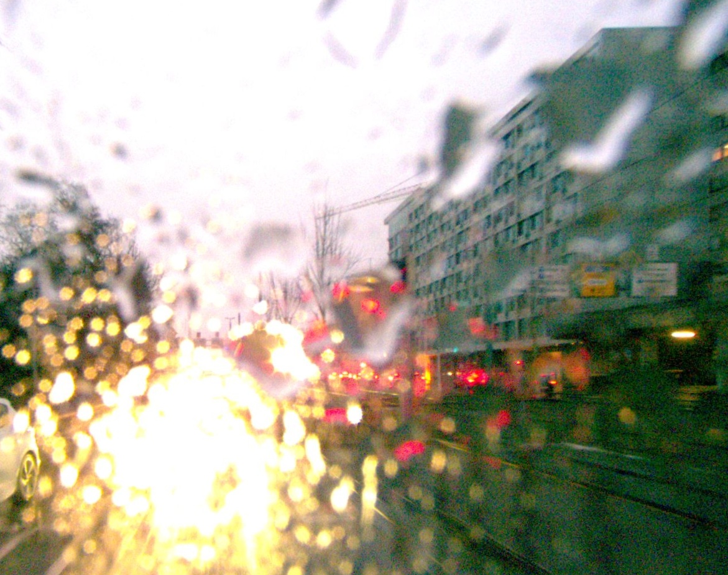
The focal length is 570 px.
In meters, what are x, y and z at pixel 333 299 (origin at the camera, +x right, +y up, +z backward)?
(-1.13, -0.38, -18.10)

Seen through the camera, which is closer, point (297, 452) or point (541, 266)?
point (297, 452)

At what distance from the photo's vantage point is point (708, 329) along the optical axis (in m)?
55.5

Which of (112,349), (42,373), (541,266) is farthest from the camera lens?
(112,349)

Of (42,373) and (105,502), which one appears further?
(42,373)

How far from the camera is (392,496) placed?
7.25 metres

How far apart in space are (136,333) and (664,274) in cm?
3854

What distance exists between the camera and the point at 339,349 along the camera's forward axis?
225 ft

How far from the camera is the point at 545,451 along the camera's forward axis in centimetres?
1141

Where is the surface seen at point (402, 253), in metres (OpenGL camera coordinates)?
(0.42, 0.46, -8.77)

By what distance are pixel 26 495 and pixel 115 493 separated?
1349 mm

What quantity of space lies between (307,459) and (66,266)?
22505 millimetres

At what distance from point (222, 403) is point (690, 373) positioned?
161 ft

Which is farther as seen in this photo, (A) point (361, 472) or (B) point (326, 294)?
(B) point (326, 294)

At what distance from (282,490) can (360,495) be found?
3.63 ft

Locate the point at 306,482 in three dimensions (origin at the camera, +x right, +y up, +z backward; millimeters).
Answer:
(-876, -2855, -8130)

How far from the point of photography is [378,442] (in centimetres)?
1141

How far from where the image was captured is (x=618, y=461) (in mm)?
10212

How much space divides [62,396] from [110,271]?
7388mm

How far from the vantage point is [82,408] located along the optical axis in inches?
963

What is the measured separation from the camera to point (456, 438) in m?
13.1

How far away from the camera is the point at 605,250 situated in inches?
1384

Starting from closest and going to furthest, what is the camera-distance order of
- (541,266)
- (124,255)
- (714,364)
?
(541,266)
(124,255)
(714,364)
